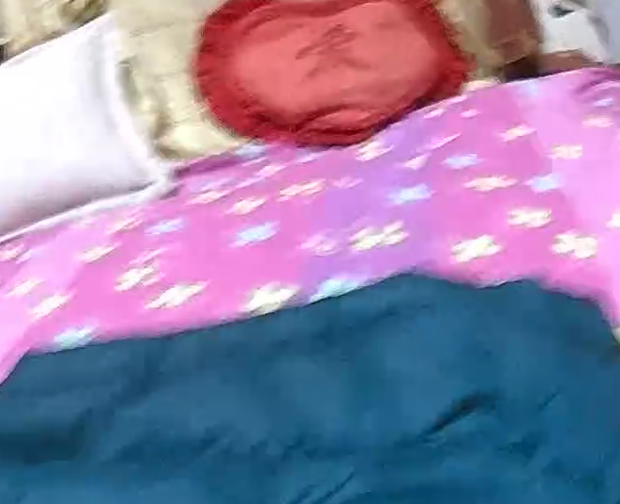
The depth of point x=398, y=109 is 89.5 centimeters.
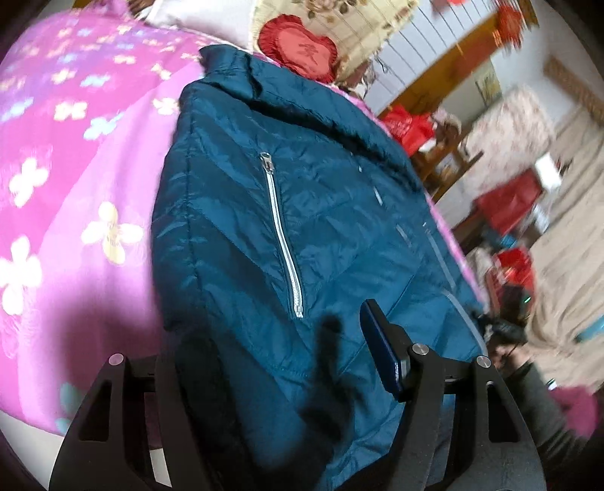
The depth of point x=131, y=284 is 9.5 centimeters.
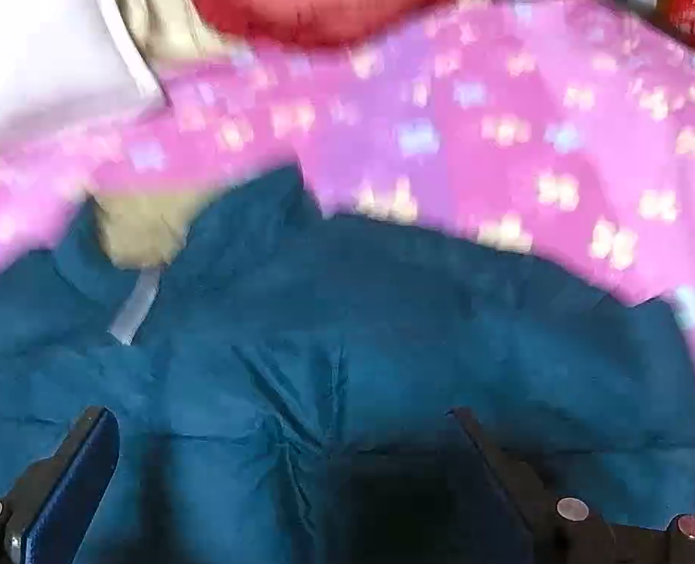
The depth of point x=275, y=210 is 26.1 centimeters.
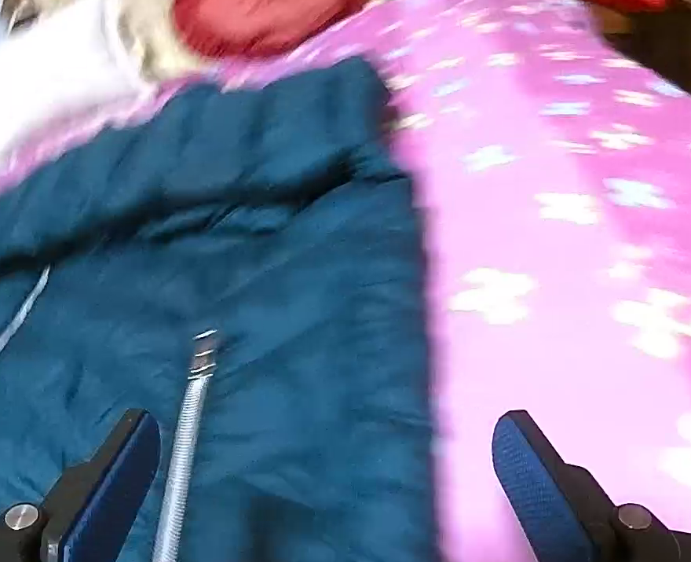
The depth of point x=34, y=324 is 25.0 centimeters.
